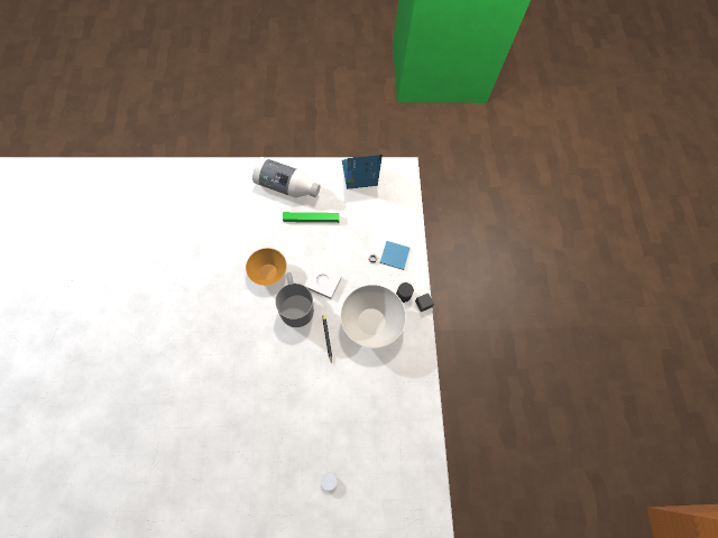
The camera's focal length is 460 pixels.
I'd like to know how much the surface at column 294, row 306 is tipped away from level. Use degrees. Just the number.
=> 0
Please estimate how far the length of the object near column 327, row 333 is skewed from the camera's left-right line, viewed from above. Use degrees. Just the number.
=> 80
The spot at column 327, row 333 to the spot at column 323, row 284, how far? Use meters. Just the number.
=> 0.10
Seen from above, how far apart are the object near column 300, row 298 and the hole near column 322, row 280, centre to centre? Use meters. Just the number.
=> 0.08
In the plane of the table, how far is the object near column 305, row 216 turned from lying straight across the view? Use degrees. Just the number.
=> 1
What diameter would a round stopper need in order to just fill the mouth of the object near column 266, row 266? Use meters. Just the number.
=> 0.08
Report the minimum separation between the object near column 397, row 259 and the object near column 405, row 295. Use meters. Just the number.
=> 0.04
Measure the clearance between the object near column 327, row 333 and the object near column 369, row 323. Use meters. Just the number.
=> 0.04
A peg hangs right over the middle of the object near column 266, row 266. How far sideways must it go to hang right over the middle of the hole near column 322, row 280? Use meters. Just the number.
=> 0.11
